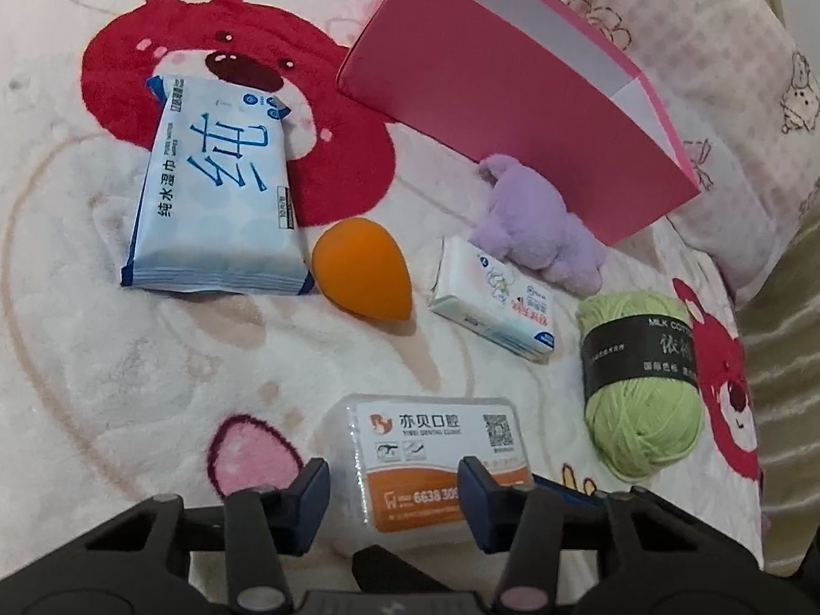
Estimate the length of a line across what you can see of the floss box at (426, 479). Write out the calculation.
Real size ≈ 5.6 cm
Endpoints: (421, 396), (430, 545)
Size in the image = √((430 − 421)² + (545 − 396)²) = 149 px
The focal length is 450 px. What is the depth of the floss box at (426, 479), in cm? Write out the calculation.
Distance = focal length × real size / size in the image = 450 × 5.6 / 149 = 16.9 cm
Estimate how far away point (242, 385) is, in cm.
16.5
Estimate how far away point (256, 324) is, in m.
0.179
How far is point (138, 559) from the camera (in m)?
0.065
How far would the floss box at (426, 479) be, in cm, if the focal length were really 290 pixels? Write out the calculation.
Distance = focal length × real size / size in the image = 290 × 5.6 / 149 = 10.9 cm
